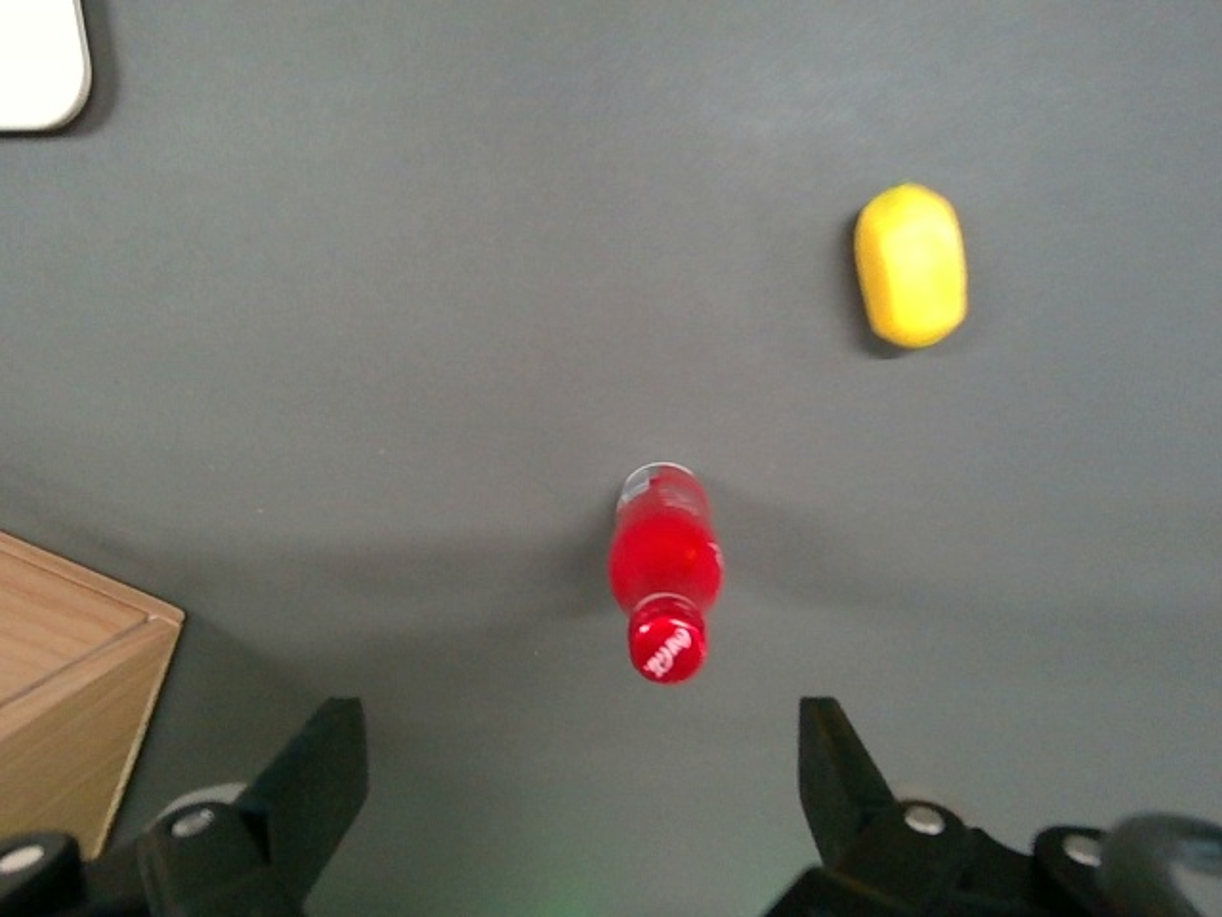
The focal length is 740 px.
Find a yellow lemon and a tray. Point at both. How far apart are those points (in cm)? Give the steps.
Yellow lemon: at (909, 264), depth ≈ 36.8 cm
Tray: at (37, 67), depth ≈ 39.2 cm
Offset across the image ≈ 47.2 cm
Depth offset = 39.2 - 36.8 = 2.4 cm
Straight-line distance = √(offset across the image² + depth offset²) = √(47.2² + 2.4²) = 47.3 cm
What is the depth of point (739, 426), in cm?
43.0
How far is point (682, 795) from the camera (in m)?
0.482
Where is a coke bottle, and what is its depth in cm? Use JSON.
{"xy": [663, 570], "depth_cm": 29.5}
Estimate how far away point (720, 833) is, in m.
0.488
